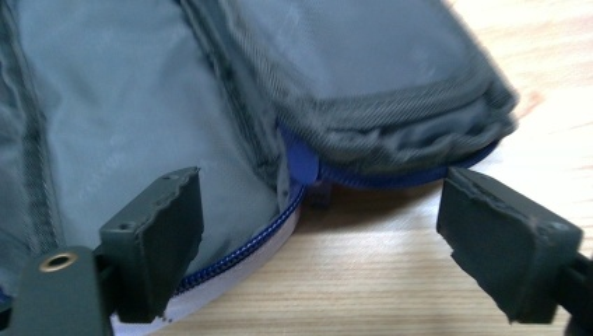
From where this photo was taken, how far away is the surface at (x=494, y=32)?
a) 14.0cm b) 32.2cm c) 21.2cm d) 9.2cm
a)
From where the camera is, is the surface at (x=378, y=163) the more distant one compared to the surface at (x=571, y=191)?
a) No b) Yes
a)
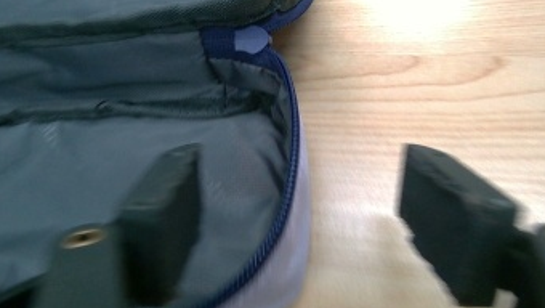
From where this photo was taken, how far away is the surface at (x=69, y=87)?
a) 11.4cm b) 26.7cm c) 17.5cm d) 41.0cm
c)
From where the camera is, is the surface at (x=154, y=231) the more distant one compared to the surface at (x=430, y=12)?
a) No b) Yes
a)
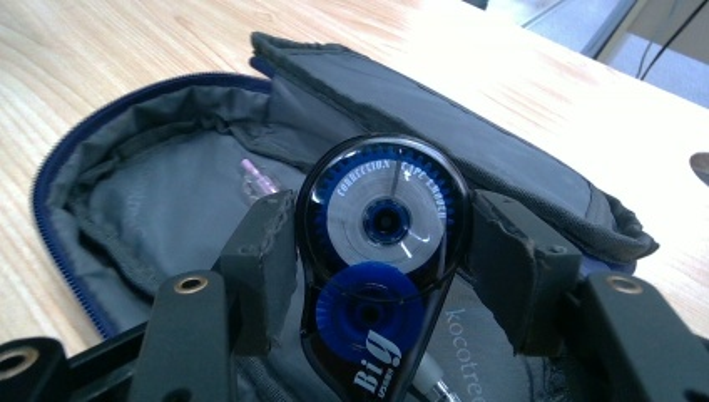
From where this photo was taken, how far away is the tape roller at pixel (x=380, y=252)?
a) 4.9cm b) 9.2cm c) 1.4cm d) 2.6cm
b)
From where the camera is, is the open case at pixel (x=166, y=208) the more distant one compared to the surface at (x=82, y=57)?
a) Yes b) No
b)
